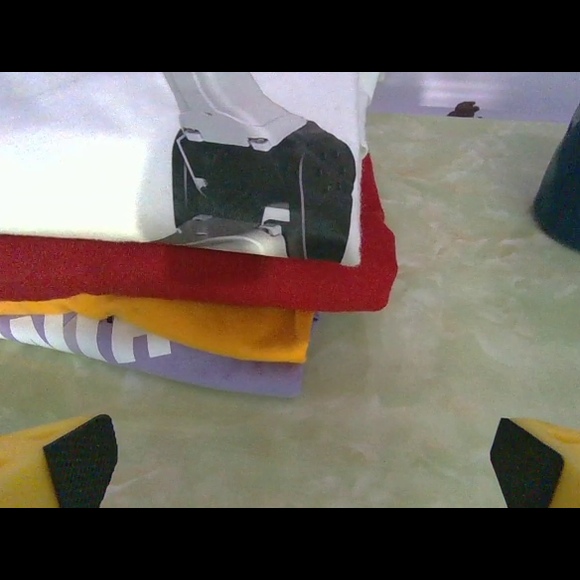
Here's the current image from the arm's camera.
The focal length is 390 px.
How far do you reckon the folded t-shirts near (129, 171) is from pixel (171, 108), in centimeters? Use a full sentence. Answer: The Euclidean distance from the folded t-shirts near (129, 171) to pixel (171, 108) measures 3.0 centimetres.
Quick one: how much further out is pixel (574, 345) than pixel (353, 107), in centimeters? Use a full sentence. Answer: In this image, pixel (574, 345) is behind pixel (353, 107) by roughly 4.5 centimetres.
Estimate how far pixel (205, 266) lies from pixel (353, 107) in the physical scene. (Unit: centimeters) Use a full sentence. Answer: The segment joining pixel (353, 107) and pixel (205, 266) has a length of 8.6 centimetres.
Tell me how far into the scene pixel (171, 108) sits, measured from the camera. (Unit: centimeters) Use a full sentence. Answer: The camera's distance to pixel (171, 108) comes out to 13.8 centimetres.
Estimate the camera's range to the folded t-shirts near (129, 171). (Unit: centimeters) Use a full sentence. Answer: Judging by eye, the folded t-shirts near (129, 171) is 12.7 centimetres from the camera.
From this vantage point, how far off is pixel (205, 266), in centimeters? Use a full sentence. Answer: The camera's distance to pixel (205, 266) comes out to 15.0 centimetres.
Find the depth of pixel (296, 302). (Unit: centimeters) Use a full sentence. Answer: The z-distance from the camera to pixel (296, 302) is 16.0 centimetres.
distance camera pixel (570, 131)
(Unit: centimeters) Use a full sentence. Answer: Pixel (570, 131) is at a depth of 22.9 centimetres.
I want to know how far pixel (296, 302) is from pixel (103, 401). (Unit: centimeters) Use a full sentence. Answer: The vector from pixel (296, 302) to pixel (103, 401) has a length of 10.2 centimetres.
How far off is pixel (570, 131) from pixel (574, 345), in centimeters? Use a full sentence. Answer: The actual distance between pixel (574, 345) and pixel (570, 131) is close to 12.9 centimetres.
